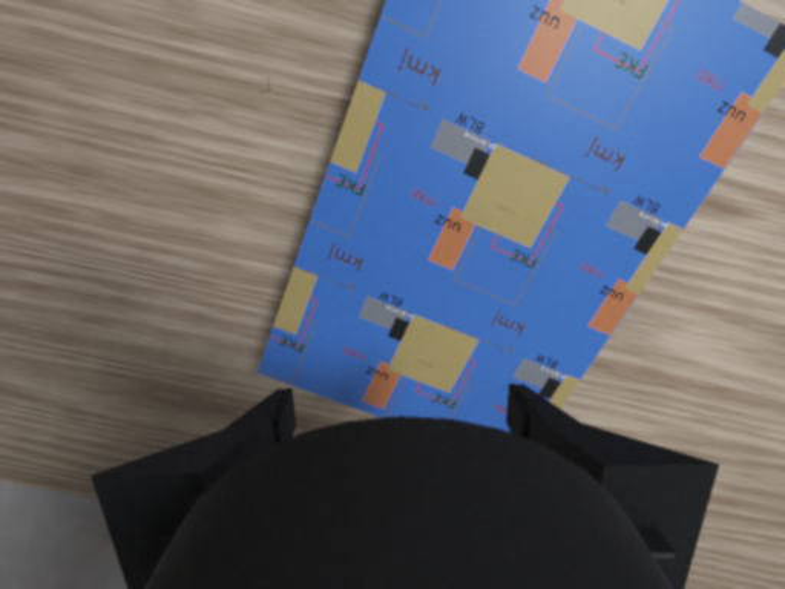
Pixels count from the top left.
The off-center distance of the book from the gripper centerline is 5.1 centimeters to the right.
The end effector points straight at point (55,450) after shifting 21.9 centimeters to the left and 11.2 centimeters down.
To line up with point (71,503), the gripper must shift left.
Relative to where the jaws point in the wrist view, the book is 5.2 centimeters up.
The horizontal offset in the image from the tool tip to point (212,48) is 8.2 centimeters to the left.
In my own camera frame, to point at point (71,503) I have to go down.
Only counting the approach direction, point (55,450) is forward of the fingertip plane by 11.4 centimeters.
